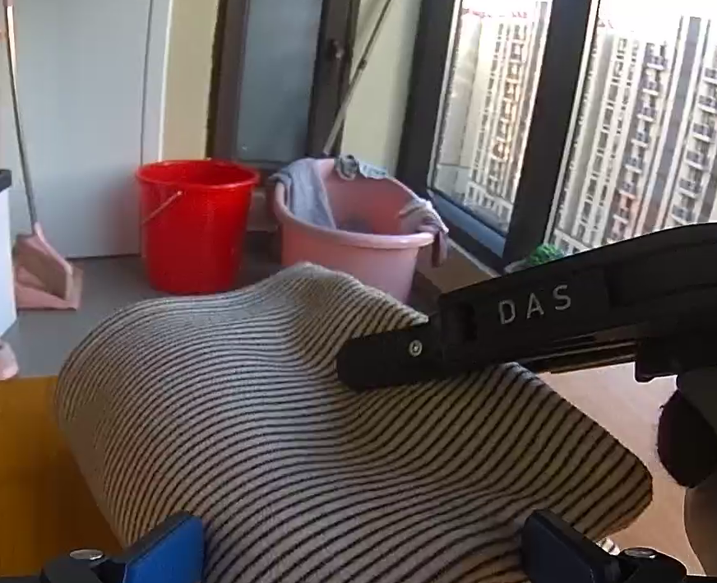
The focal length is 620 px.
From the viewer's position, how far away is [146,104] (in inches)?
66.65

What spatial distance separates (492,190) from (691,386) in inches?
62.47

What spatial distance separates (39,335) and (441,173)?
1314 millimetres

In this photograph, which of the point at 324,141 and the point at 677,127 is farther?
the point at 324,141

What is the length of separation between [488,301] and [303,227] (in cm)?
135.0

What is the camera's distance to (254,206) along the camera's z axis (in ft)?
5.698

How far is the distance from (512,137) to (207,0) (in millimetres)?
972

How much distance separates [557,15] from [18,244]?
1506 millimetres

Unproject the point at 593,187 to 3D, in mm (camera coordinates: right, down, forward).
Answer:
(530, -249, 1318)

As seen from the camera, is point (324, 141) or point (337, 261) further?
point (324, 141)

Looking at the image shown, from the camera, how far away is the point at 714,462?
146mm

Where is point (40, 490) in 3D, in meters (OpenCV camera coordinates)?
(-0.145, 0.086, 0.241)

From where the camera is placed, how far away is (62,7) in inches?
58.05

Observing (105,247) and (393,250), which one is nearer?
(393,250)

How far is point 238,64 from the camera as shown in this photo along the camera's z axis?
177.4cm

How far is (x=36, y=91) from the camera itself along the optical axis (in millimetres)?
1540

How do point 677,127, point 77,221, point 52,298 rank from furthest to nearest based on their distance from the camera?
point 77,221, point 52,298, point 677,127

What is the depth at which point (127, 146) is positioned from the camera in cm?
171.8

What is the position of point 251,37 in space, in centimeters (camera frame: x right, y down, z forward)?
(-32.5, -79.1, 176.4)

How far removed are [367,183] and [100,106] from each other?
822 millimetres

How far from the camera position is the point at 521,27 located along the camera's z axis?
1.542m

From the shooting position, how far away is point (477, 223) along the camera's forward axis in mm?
1731

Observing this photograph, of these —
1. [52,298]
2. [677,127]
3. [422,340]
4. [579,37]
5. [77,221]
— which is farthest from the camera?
[77,221]
